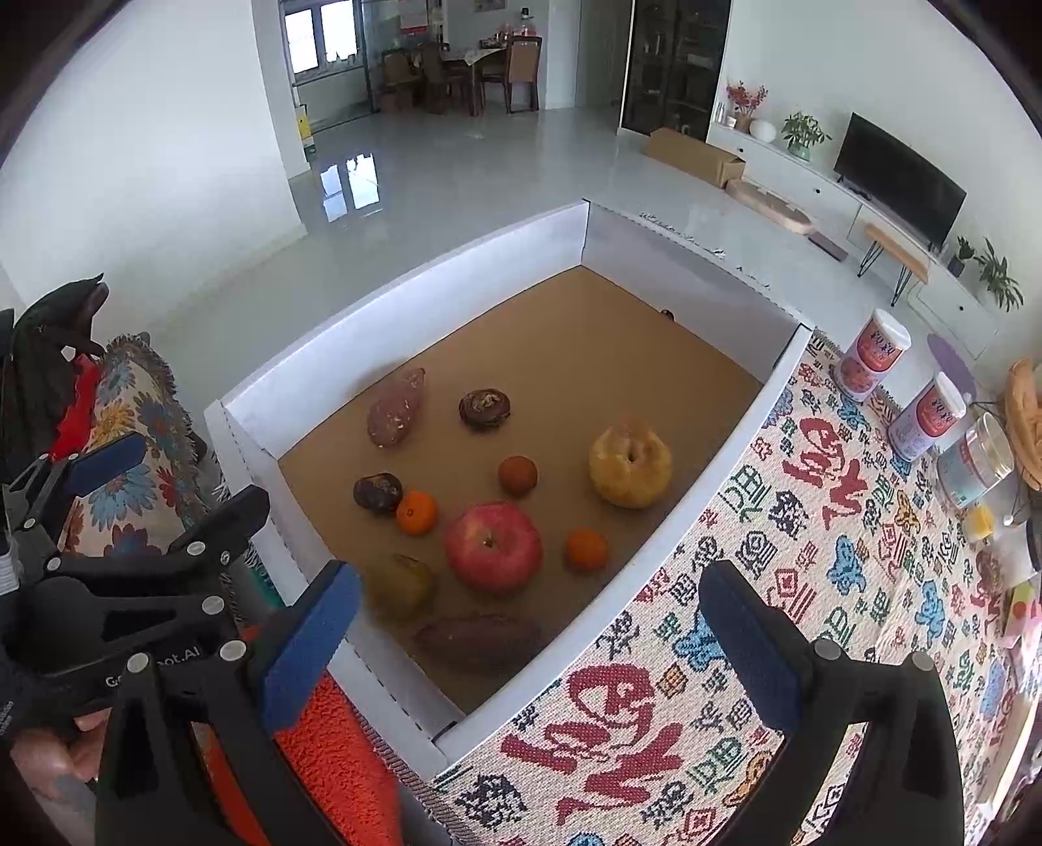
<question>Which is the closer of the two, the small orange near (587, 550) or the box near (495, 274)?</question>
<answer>The small orange</answer>
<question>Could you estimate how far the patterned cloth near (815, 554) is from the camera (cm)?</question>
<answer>29.9 cm</answer>
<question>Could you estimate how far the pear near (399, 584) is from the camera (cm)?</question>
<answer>25.1 cm</answer>
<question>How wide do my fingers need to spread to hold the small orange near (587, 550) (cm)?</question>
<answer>3.4 cm</answer>
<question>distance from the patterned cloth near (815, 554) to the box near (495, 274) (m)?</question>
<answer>0.434 m</answer>
